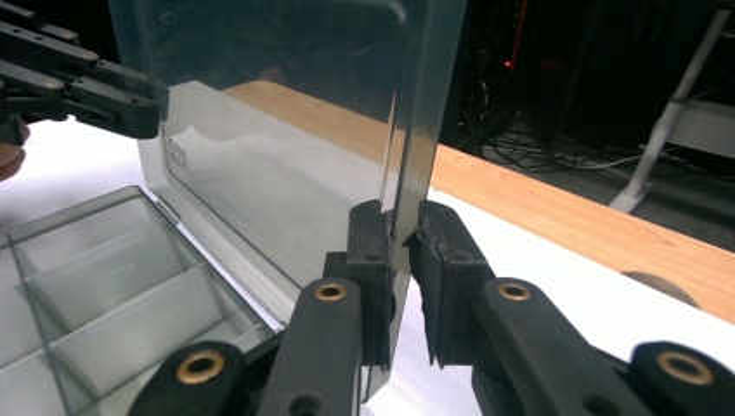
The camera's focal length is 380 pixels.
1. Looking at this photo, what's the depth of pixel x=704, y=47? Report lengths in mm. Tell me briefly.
Looks like 1051 mm.
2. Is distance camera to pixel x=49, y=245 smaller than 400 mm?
Yes
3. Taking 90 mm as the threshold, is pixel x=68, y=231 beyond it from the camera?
Yes
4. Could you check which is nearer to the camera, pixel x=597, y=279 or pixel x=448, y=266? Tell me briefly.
Going with pixel x=448, y=266.
